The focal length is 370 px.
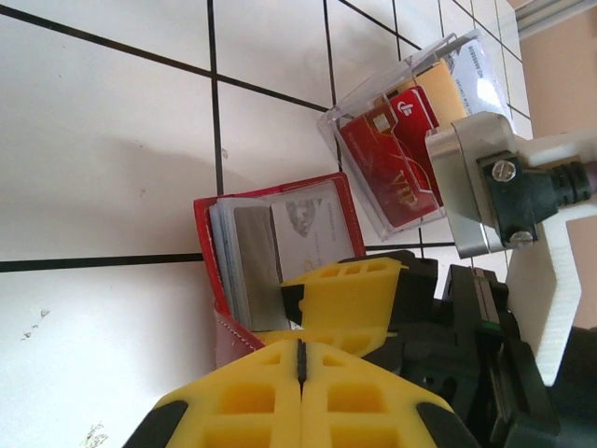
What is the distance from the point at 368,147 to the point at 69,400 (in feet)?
0.718

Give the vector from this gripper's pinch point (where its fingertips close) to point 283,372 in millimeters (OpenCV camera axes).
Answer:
(-4, -5, -20)

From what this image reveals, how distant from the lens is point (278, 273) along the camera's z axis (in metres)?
0.189

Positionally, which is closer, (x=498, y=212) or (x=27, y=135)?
(x=498, y=212)

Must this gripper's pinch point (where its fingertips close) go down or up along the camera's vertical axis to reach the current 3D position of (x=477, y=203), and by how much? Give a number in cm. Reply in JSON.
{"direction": "up", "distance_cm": 4.1}

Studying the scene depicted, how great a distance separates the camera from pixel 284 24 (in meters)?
0.248

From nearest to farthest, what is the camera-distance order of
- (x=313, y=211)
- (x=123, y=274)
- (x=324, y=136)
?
(x=123, y=274)
(x=313, y=211)
(x=324, y=136)

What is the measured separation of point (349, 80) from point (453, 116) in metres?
0.083

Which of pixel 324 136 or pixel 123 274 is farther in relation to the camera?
pixel 324 136

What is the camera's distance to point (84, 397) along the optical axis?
0.473ft

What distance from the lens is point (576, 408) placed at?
0.361 ft

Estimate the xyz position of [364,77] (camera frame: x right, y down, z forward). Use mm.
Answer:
(55, -121, 301)

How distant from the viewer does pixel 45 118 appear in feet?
0.485

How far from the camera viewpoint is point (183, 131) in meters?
0.188

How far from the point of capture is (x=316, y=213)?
0.779 feet

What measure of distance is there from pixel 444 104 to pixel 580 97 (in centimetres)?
52.2

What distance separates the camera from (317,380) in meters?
0.070

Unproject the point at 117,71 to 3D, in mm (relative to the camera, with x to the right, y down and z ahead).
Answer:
(-83, -72, 169)

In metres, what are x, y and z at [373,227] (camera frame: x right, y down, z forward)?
(0.059, 0.001, 0.283)

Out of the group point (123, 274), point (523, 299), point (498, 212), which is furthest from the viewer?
point (123, 274)

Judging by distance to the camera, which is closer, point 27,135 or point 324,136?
point 27,135

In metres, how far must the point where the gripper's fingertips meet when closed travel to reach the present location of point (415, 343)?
0.039

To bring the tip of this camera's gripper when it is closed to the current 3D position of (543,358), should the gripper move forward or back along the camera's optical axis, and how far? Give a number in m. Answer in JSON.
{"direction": "forward", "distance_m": 0.018}

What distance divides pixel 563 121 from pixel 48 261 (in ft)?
2.492

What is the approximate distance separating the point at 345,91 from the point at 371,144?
0.182ft

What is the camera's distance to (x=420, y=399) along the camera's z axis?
63 millimetres

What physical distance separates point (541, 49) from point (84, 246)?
796 mm
